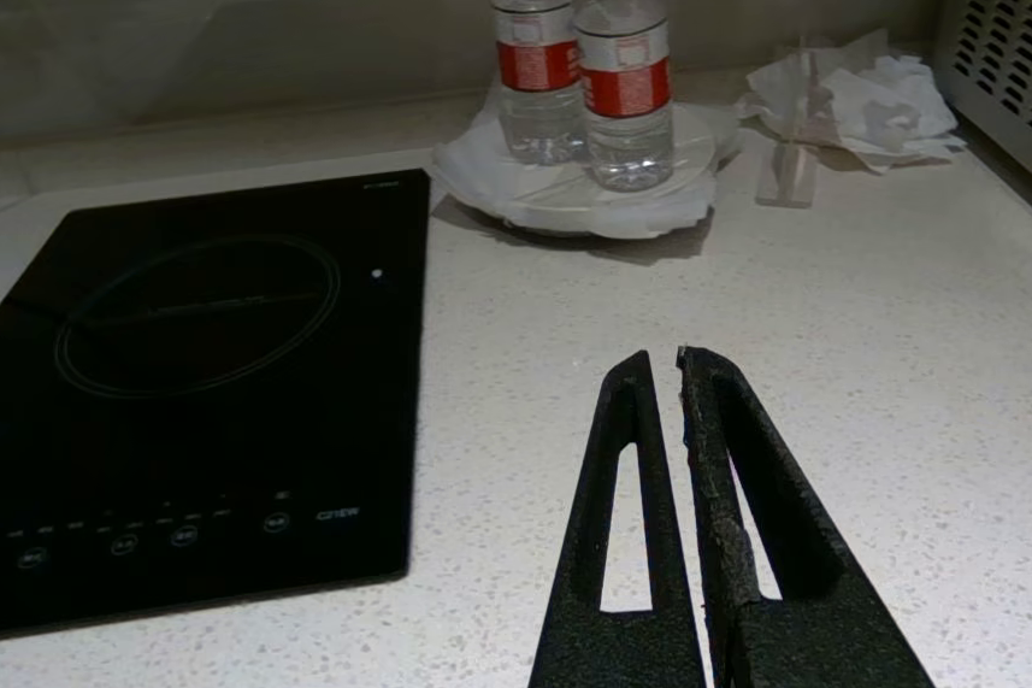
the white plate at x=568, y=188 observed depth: 59.4 cm
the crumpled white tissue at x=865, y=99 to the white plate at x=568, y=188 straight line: 26.7 cm
